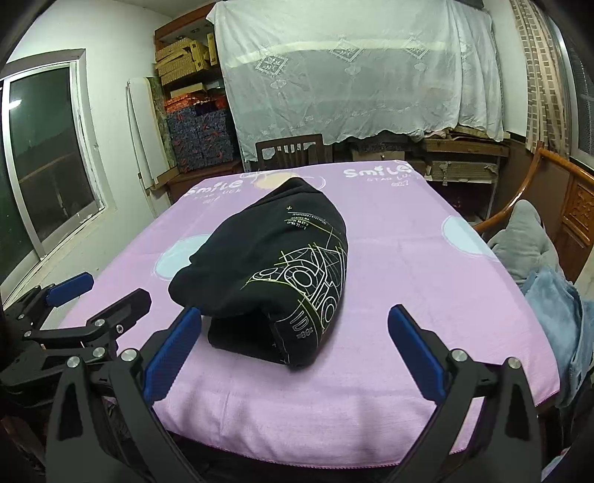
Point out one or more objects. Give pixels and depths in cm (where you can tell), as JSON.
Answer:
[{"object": "wooden armchair", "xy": [582, 207]}, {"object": "cloth", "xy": [408, 282], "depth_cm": 30.3}]

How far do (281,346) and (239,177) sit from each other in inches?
30.85

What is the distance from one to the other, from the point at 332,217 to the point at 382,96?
1.178m

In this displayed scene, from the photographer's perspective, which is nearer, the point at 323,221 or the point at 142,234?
the point at 323,221

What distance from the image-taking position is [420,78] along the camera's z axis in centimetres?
91.2

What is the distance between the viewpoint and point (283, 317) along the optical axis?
0.595 ft

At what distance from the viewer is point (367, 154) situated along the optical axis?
130.0cm

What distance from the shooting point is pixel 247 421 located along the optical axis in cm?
16.3

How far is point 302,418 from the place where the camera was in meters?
0.166

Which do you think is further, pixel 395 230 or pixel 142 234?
pixel 142 234

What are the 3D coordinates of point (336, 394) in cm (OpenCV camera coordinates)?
(4.2, 14.6, 18.4)

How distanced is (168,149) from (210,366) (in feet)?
5.781

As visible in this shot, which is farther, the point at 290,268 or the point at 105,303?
the point at 105,303

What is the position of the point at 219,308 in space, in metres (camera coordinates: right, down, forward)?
(-0.065, 0.057, 0.185)

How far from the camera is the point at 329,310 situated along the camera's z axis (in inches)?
8.45

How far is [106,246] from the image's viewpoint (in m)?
1.029

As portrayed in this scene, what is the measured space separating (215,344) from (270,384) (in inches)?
3.39

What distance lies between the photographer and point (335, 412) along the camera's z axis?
16.6 centimetres
